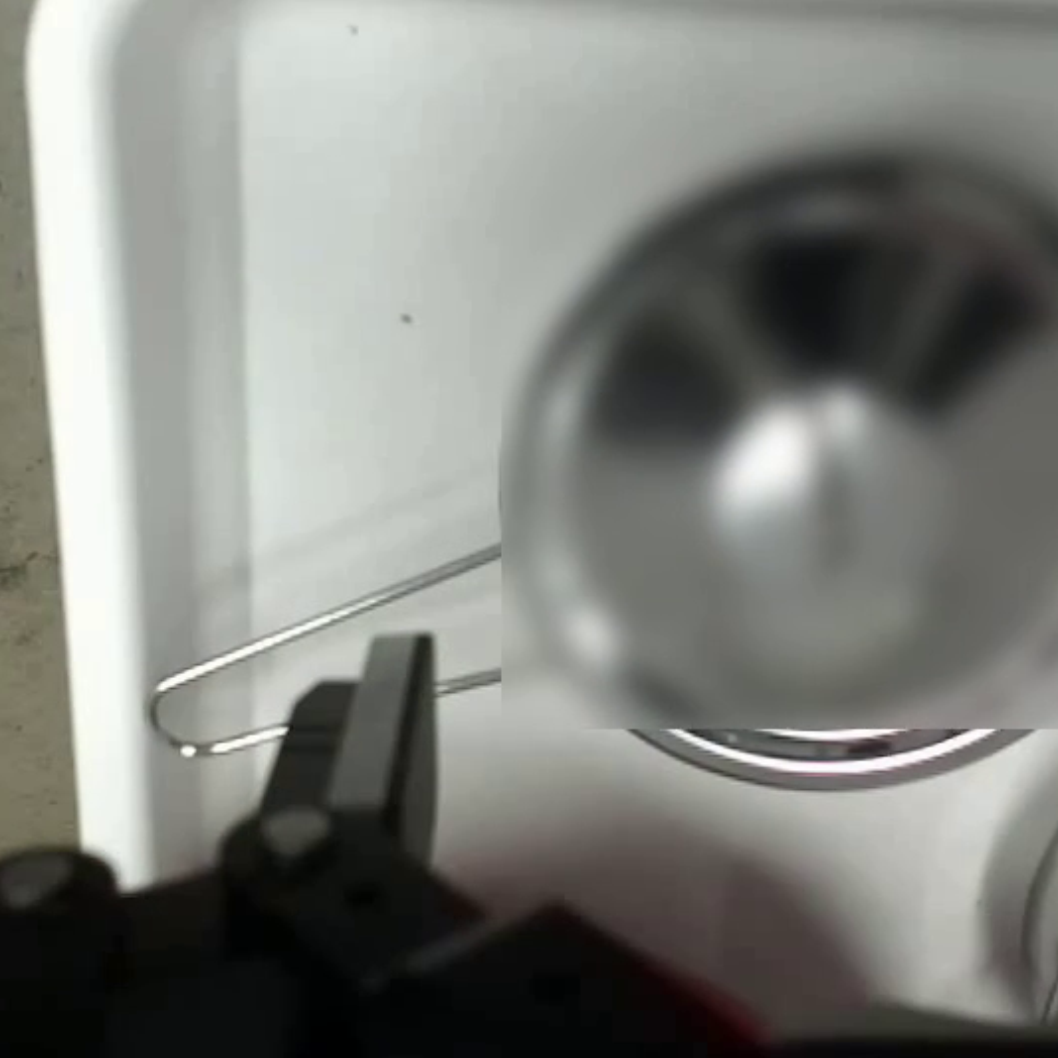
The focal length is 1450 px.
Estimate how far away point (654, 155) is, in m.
0.228
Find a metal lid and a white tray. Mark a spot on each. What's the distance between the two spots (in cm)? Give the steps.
Metal lid: pixel (819, 539), depth: about 22.2 cm
White tray: pixel (88, 399), depth: about 22.4 cm
Gap across the image: about 11.4 cm
Depth gap = 22.4 - 22.2 = 0.2 cm
Distance = sqrt(gap across the image^2 + depth gap^2) = sqrt(11.4^2 + 0.2^2) = 11.4 cm
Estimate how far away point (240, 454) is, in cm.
25.2
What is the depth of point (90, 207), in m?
0.214
